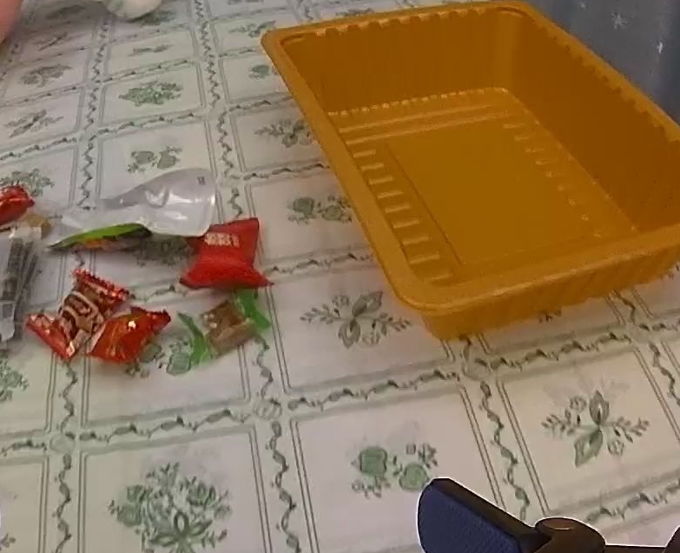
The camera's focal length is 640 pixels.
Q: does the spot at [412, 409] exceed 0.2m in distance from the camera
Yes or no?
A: Yes
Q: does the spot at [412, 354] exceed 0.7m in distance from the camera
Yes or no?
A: No
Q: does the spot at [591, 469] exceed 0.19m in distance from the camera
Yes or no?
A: Yes
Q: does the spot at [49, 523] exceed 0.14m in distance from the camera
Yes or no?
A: Yes
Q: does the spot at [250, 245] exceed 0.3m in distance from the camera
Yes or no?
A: Yes
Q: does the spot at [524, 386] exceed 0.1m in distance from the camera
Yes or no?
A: Yes
